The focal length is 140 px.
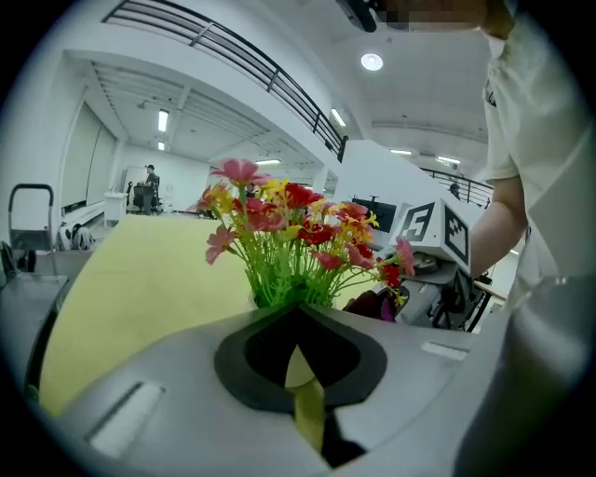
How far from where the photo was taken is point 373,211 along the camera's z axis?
3287 millimetres
